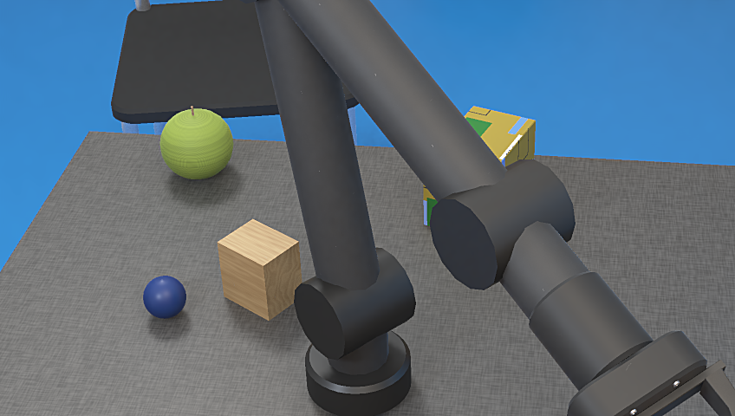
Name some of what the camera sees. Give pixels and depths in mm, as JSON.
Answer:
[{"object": "block", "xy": [260, 269], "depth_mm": 1202}]

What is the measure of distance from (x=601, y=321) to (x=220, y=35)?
1.747 meters

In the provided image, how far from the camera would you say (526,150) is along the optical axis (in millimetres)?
1359

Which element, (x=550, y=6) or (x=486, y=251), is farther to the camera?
(x=550, y=6)

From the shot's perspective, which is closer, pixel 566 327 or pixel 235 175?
pixel 566 327

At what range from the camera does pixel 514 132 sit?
4.408 ft

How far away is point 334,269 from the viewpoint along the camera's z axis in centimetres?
106.4

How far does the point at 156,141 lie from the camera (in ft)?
4.929

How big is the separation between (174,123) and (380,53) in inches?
20.20

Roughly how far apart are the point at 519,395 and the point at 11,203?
1981 mm

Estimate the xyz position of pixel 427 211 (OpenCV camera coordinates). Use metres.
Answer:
(0.060, 0.003, 1.337)

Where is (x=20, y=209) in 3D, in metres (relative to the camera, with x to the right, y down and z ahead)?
(-0.748, 0.003, 2.872)

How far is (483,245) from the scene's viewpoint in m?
0.895

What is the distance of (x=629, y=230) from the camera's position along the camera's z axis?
4.356 ft

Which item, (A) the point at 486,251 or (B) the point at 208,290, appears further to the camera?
(B) the point at 208,290

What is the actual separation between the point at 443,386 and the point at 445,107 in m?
0.314

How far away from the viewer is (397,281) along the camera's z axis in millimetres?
1089

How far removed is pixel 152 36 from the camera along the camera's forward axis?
2510 millimetres
